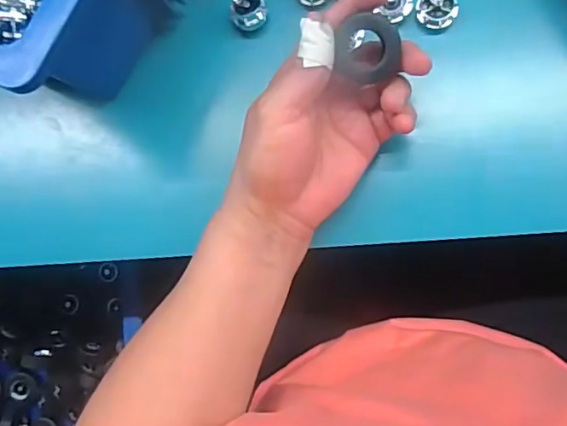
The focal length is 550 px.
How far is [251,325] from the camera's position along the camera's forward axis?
1.051ft

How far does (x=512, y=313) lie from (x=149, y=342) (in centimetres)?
33.2

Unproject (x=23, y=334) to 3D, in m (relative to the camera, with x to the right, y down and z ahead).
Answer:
(-0.276, 0.128, 0.602)

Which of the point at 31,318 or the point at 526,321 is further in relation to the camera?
the point at 31,318

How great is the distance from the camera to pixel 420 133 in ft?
1.16

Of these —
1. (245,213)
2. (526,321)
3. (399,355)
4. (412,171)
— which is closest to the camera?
(245,213)

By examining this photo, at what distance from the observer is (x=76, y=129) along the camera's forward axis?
0.39 m

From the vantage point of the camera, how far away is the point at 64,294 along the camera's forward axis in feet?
1.98

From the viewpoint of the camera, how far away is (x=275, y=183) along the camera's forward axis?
11.87 inches

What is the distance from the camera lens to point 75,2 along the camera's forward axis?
273 mm

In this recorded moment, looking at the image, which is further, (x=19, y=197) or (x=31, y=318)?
(x=31, y=318)

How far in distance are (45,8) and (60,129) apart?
0.13 m

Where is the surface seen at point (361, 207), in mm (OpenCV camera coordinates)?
(50, -4, 349)

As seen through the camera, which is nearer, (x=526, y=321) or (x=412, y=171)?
(x=412, y=171)

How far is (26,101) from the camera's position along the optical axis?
1.268 feet

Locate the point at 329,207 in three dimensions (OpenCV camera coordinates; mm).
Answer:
(27, -4, 325)

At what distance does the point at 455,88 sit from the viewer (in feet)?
1.15

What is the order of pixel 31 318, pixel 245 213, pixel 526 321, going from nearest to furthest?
pixel 245 213 → pixel 526 321 → pixel 31 318

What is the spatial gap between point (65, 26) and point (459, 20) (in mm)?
235

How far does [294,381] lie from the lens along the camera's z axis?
1.321ft

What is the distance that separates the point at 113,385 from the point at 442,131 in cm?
25.2

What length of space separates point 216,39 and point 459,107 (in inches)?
7.01

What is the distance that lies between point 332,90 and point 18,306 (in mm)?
447
